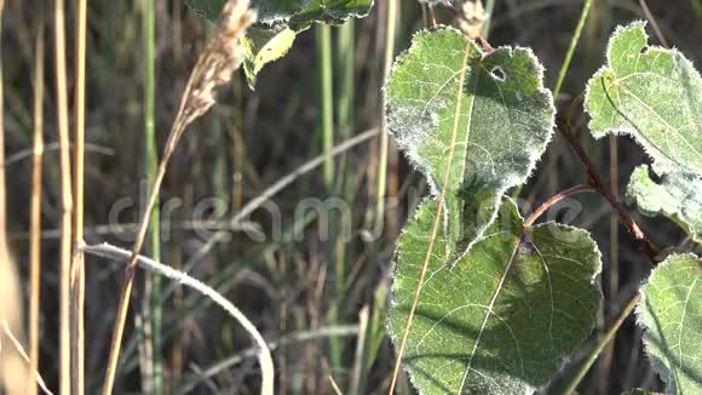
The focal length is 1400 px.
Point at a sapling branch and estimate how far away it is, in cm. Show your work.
Position in the image: (605, 189)
Edge pixels: (556, 116), (656, 261)
Size in the image = √((656 - 556)² + (261 - 116)²) = 176 px
Physical size ≈ 5.0 cm
Depth = focal length · physical size / size in the image = 1400 · 5.0 / 176 = 39.8 cm
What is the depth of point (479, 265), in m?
0.398
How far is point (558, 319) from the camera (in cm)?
39.5
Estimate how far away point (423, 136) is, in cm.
37.5
